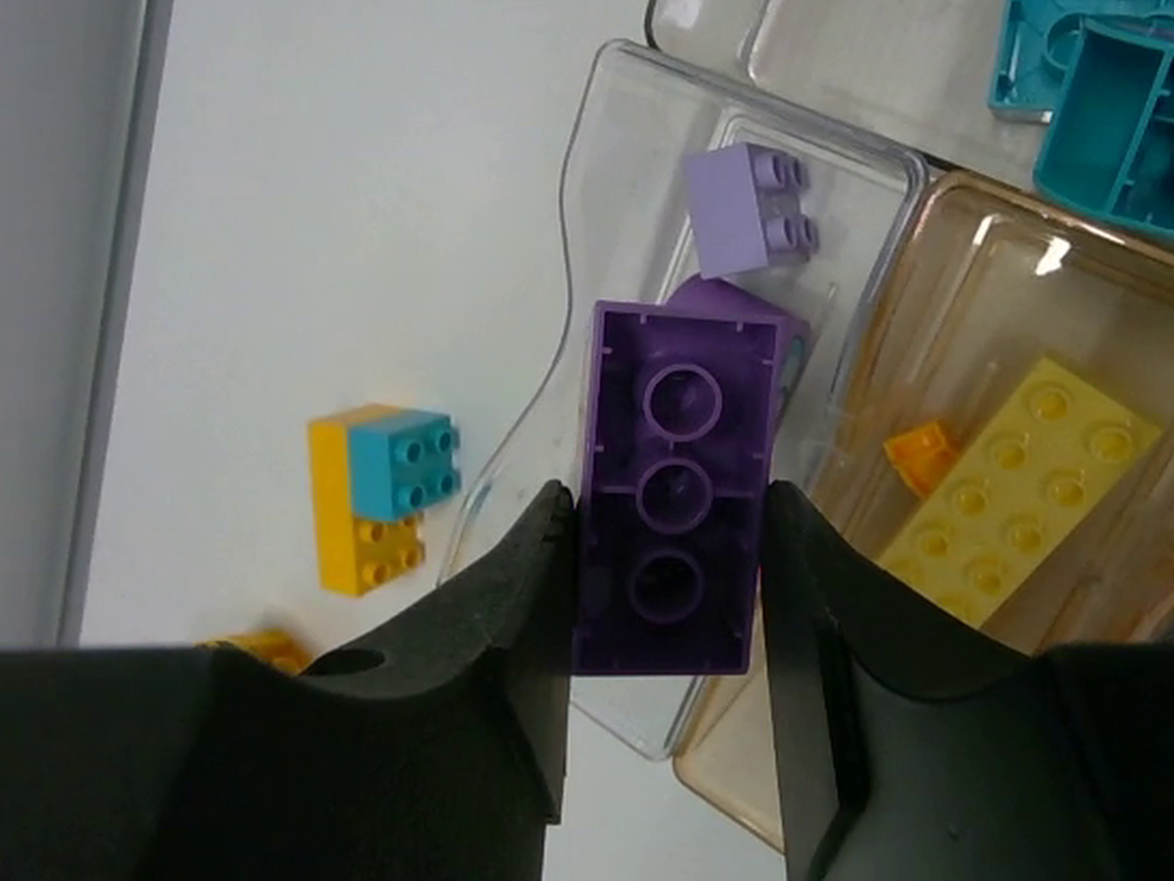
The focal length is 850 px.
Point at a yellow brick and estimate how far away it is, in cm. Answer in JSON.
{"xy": [1020, 496], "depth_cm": 20.4}
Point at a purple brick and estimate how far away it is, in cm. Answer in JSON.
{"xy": [673, 491], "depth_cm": 13.8}
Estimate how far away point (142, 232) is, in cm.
36.5
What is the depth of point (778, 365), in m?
0.138
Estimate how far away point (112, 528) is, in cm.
40.8
